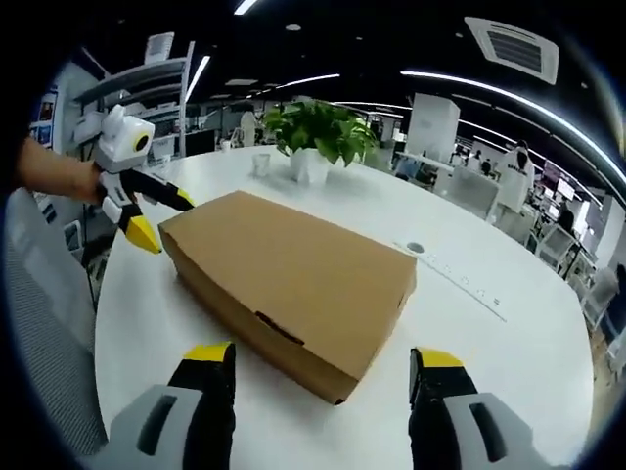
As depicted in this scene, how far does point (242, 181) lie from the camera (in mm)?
666

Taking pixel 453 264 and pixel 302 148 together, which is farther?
pixel 302 148

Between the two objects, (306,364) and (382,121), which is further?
(382,121)

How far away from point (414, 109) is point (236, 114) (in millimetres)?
5250

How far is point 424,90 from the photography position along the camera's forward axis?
354.5 centimetres

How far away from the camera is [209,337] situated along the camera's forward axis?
7.78 inches

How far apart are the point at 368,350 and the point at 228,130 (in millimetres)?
7050

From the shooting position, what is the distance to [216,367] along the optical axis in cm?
7.3

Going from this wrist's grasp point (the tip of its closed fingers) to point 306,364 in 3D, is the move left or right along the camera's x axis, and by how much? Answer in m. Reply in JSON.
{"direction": "left", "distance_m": 0.022}

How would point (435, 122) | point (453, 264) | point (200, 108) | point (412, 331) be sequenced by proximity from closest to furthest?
point (412, 331)
point (453, 264)
point (435, 122)
point (200, 108)

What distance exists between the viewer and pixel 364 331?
0.13 metres

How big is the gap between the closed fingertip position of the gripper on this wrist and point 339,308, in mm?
22

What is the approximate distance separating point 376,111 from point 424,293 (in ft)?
21.70

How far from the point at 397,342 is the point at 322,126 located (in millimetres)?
592

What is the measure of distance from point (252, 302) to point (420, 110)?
574.9 cm

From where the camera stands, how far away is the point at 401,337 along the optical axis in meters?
0.23

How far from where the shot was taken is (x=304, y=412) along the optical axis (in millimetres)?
147

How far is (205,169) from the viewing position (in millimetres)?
831

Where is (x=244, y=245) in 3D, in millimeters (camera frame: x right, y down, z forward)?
(-78, -6, 197)

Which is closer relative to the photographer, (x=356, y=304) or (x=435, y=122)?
(x=356, y=304)

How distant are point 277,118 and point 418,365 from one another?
0.72m

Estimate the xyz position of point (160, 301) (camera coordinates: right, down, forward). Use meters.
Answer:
(-0.226, 0.070, 0.220)

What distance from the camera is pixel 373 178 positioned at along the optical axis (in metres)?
0.89

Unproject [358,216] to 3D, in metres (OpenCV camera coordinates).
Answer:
(0.091, -0.085, 0.505)

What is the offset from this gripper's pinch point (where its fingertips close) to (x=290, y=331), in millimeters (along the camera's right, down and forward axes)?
(-31, -4, -2)

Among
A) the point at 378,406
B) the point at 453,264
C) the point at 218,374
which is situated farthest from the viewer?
the point at 453,264

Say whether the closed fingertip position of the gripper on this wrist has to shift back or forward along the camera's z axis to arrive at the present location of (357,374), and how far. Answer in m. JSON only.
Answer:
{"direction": "back", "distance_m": 0.024}
